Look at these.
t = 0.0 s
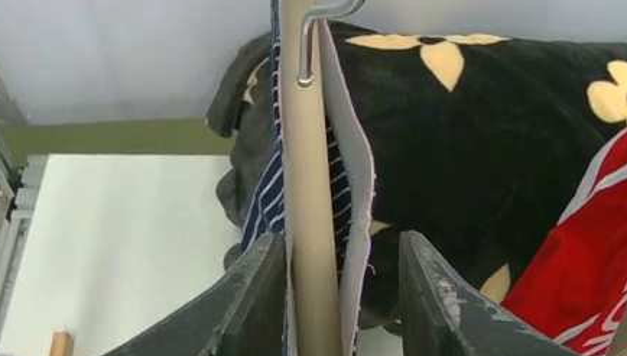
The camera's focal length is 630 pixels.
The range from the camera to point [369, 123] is 54.1 cm.
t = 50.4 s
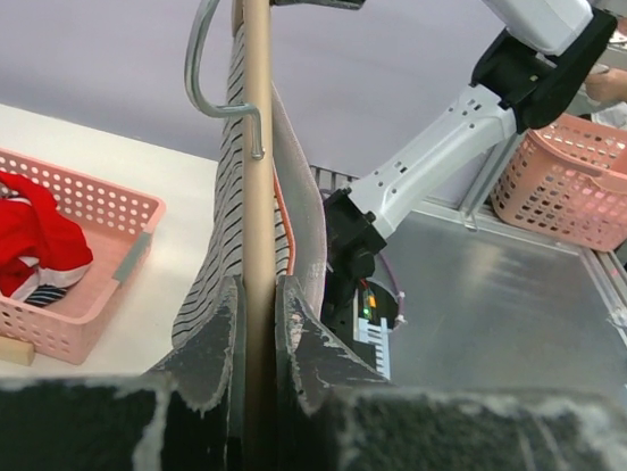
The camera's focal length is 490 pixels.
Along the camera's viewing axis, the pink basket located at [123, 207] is 60.0 cm out.
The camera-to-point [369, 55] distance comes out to 76.8 cm.
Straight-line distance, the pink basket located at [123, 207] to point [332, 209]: 26.2 cm.
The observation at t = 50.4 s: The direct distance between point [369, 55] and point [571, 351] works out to 52.4 cm.
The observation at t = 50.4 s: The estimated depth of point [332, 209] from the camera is 57.9 cm.
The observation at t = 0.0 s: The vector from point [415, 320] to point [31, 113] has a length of 75.2 cm.
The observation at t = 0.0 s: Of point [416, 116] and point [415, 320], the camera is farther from point [416, 116].
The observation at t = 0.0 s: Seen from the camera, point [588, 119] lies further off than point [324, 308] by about 39.5 cm.
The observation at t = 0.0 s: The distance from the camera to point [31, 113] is 76.5 cm.
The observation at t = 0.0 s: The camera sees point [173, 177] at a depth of 73.4 cm.
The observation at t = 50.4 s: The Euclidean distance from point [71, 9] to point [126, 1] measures 9.7 cm.
